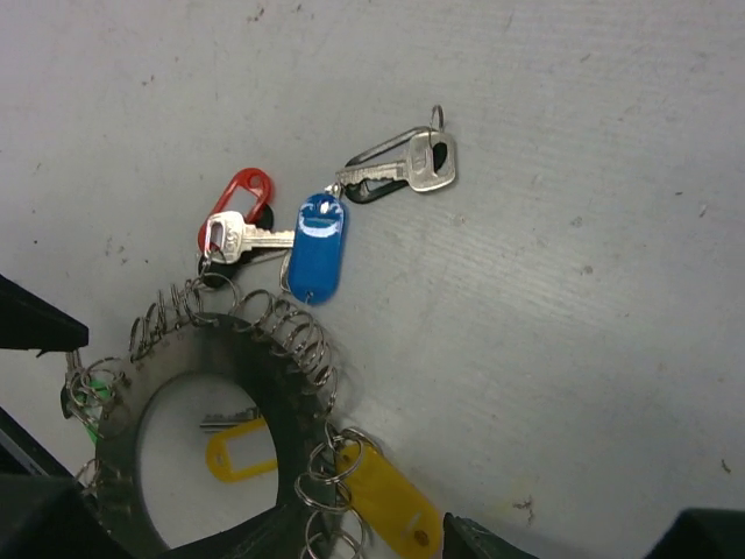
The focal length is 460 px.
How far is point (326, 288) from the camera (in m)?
0.187
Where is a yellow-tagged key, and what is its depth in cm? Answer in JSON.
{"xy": [394, 507], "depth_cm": 16.2}
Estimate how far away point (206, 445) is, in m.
0.210
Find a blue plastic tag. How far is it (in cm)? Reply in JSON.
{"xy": [314, 273], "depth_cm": 18.8}
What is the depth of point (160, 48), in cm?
24.4
